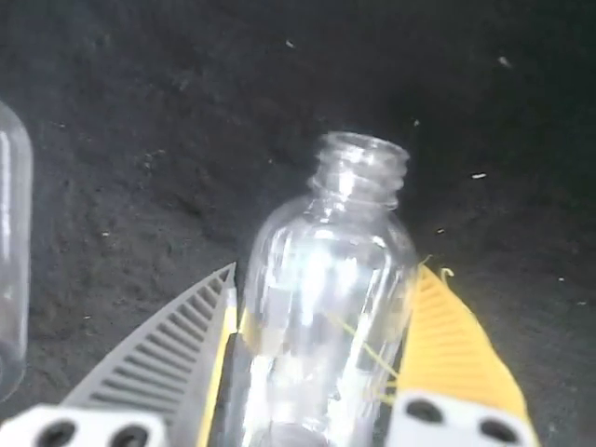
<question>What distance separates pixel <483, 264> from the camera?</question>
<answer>0.125 m</answer>
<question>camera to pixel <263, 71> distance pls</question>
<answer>0.115 m</answer>
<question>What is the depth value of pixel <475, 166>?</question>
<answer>0.116 m</answer>
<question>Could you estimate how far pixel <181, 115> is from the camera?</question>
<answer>0.123 m</answer>
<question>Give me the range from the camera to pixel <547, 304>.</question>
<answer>0.127 m</answer>
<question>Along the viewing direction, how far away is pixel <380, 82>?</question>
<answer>0.111 m</answer>
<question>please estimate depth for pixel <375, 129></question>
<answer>0.116 m</answer>
